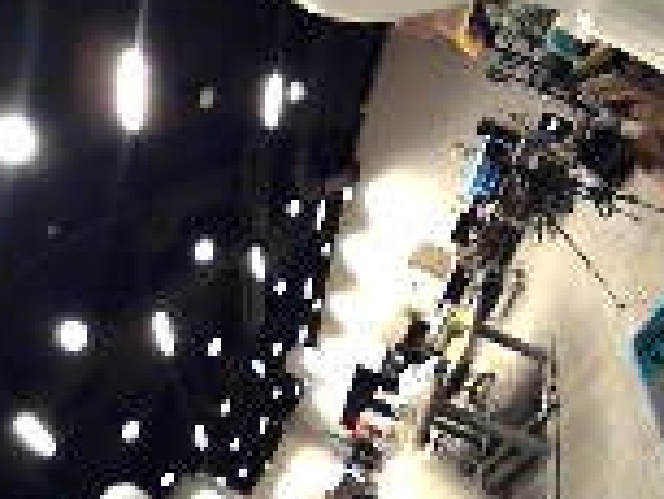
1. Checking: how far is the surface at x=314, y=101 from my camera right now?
approx. 563 centimeters
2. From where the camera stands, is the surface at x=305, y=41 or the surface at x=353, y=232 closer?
the surface at x=305, y=41
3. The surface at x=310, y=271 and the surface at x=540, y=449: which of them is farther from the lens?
the surface at x=310, y=271
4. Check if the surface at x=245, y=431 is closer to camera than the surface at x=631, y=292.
no
